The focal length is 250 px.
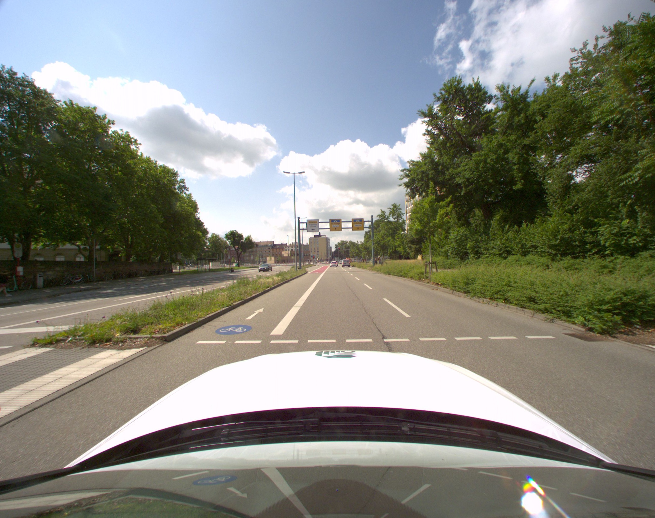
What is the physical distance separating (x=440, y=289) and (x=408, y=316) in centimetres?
573

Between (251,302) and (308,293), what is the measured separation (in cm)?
306

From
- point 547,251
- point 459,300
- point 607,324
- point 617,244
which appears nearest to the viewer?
point 607,324

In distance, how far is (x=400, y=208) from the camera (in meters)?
63.6

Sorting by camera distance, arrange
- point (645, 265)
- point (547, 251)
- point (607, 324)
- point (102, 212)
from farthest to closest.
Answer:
point (102, 212) → point (547, 251) → point (645, 265) → point (607, 324)

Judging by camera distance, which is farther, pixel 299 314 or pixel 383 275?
pixel 383 275

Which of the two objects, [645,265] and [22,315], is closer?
[22,315]

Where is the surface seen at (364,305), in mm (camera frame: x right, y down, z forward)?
(1051, 1537, 7888)

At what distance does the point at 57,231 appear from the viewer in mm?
19217

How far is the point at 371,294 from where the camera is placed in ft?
34.0

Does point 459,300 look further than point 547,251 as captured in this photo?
No

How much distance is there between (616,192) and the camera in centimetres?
1062

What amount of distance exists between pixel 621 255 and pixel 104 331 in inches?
713

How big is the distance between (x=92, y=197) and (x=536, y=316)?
2795 cm

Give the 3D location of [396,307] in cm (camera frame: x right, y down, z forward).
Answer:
(199, 151, 750)

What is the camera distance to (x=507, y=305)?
7025 millimetres

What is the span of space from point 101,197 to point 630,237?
3412 cm

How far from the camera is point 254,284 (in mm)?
13225

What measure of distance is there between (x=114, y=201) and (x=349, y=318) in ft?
101

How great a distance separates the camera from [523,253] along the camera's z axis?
16.0 metres

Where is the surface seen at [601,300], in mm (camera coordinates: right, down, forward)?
(5457, 861, 4964)

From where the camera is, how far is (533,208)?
25.5 meters

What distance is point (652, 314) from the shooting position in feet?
15.5
